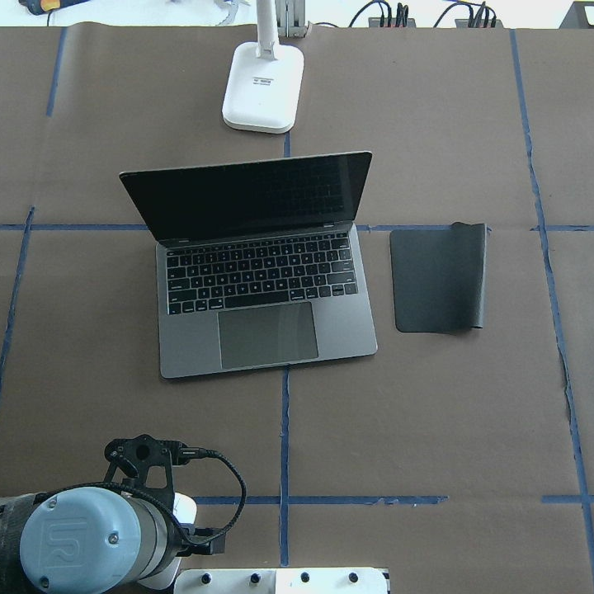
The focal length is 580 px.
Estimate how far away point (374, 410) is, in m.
0.798
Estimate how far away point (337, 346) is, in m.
0.820
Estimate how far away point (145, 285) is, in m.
0.862
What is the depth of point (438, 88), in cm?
99.0
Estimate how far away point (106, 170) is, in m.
0.930
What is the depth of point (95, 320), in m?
0.840
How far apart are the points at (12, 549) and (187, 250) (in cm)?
51.1
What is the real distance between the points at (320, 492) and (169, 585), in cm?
21.7
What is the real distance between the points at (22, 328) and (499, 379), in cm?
68.7
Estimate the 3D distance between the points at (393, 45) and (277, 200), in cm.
38.4
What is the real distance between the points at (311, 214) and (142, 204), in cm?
26.5
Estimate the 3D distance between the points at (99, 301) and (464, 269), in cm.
54.5
